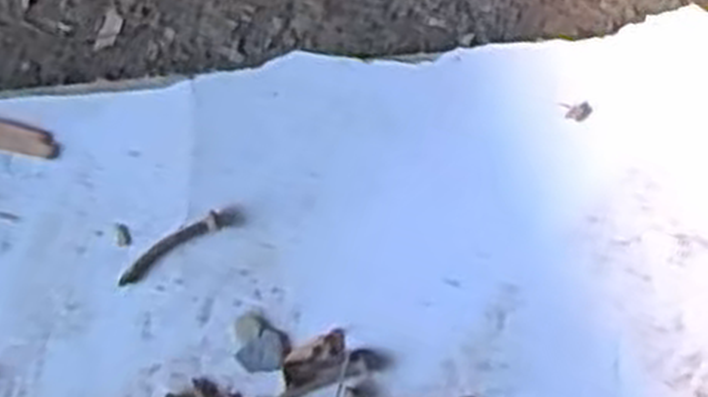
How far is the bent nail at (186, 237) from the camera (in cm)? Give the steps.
Edges: (118, 279), (240, 209)
True size: about 3.8 cm
Size in the image = sqrt((240 - 118)^2 + (279 - 209)^2) = 141 px
Focal length: about 1110 px
Depth = focal length * true size / size in the image = 1110 * 3.8 / 141 = 29.9 cm
